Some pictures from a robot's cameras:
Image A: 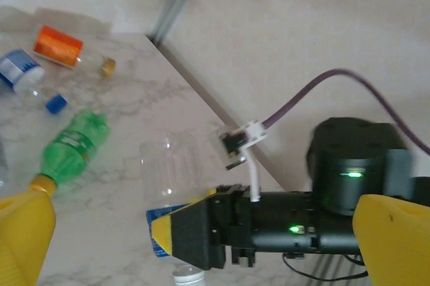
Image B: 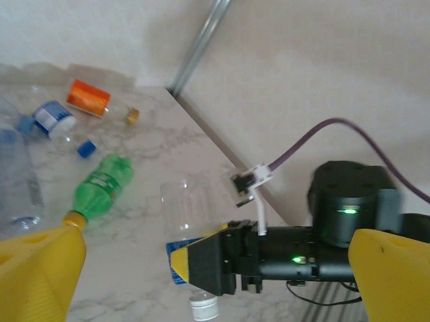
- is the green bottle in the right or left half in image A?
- left
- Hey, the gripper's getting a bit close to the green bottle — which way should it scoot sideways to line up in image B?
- left
